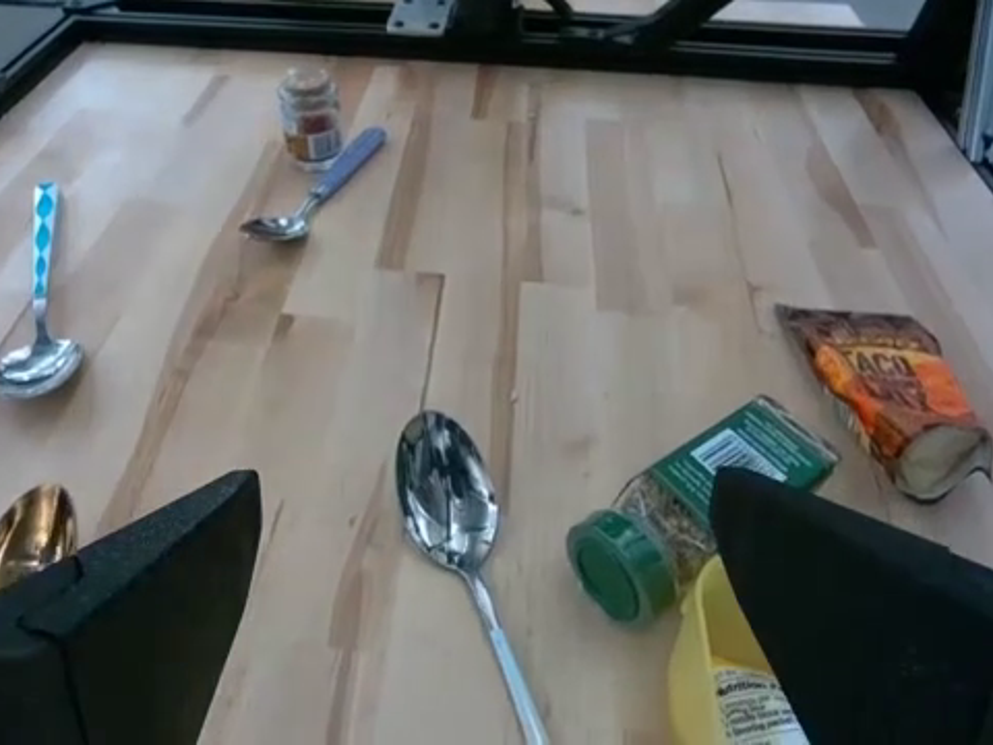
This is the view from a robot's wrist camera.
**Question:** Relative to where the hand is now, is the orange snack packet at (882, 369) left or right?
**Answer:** right

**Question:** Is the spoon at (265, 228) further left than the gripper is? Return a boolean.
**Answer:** true

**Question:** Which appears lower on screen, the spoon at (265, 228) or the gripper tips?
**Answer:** the gripper tips

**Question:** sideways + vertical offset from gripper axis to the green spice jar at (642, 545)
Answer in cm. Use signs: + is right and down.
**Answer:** [6.7, 8.2]

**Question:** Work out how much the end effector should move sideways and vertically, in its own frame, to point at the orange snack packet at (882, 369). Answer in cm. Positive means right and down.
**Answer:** [21.8, 5.4]

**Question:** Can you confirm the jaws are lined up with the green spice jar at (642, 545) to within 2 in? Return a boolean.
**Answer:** false

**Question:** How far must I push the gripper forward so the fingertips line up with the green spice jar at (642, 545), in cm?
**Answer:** 10.8

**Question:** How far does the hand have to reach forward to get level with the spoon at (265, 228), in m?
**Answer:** 0.309

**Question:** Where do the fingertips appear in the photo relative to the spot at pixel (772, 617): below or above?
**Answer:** above

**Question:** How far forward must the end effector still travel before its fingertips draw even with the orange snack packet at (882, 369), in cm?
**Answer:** 22.0

